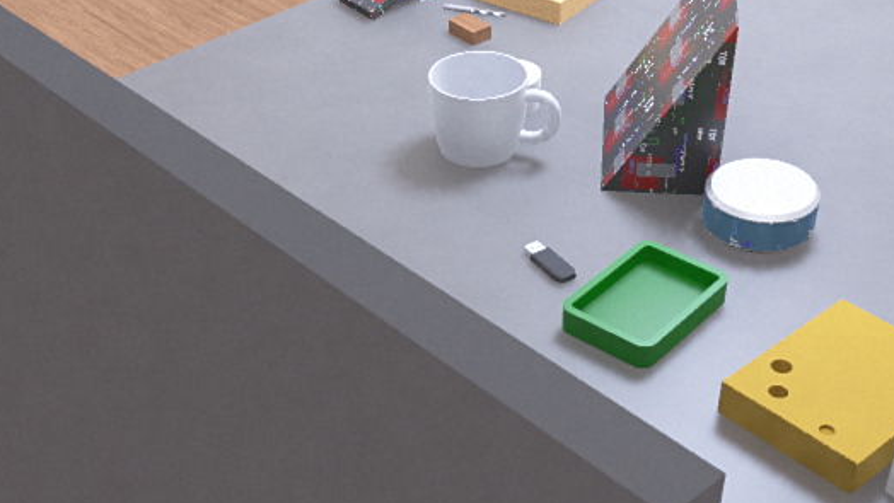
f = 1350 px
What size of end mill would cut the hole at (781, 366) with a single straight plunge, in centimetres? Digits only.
1.4

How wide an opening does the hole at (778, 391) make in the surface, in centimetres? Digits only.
1.3

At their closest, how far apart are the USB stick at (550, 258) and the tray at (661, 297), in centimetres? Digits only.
2.3

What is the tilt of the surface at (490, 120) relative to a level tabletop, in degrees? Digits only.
87

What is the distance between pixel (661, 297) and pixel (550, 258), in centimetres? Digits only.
9.0

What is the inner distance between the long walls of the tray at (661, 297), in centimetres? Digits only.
6.4

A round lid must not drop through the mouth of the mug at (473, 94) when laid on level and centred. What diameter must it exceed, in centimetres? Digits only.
7.9

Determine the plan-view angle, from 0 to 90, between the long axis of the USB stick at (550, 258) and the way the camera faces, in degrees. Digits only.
31

